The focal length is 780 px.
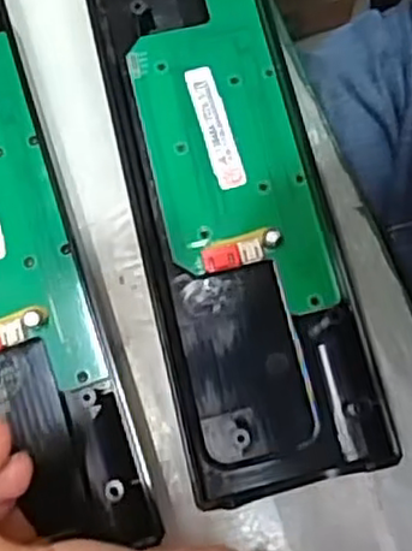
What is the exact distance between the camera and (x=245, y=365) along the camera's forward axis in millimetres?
281

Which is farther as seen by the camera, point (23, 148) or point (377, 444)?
point (23, 148)

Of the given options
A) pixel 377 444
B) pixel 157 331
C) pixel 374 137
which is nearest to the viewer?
pixel 377 444

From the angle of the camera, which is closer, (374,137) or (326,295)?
(326,295)

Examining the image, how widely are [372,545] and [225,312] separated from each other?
3.61 inches

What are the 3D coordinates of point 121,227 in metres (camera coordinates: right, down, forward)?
(-0.031, -0.018, 0.293)

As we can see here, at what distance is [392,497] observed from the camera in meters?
0.277

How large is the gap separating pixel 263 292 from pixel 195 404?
0.046 m

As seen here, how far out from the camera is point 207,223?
0.925 ft

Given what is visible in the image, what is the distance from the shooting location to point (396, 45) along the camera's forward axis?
0.466m

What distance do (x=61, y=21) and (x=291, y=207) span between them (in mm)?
120

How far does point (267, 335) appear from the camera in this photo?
0.282 meters

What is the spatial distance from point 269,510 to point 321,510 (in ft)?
0.058

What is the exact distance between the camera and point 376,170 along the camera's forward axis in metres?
0.454

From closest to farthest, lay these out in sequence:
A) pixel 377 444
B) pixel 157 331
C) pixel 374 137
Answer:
pixel 377 444 → pixel 157 331 → pixel 374 137

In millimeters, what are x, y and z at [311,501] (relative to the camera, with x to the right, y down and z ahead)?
(36, 76, 276)

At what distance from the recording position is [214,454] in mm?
273

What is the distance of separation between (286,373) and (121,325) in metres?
0.062

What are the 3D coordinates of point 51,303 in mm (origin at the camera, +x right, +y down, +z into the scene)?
(-55, 10, 281)

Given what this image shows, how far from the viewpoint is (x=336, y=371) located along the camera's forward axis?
277mm

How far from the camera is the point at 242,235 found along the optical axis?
278 millimetres

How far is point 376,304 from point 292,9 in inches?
33.20
